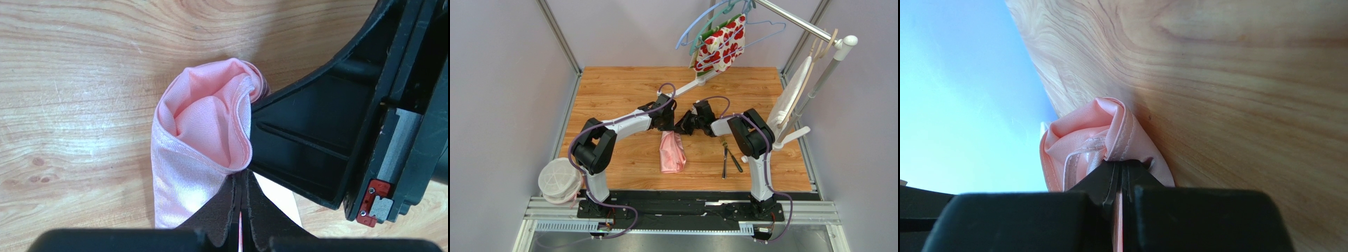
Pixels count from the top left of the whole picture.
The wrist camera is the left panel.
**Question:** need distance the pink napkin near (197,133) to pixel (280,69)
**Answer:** Around 67 mm

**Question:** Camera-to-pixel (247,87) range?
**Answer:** Around 151 mm

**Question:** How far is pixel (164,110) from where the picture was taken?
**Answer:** Around 155 mm

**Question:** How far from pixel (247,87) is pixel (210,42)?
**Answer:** Around 36 mm

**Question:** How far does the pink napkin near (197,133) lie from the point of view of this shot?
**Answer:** Around 151 mm

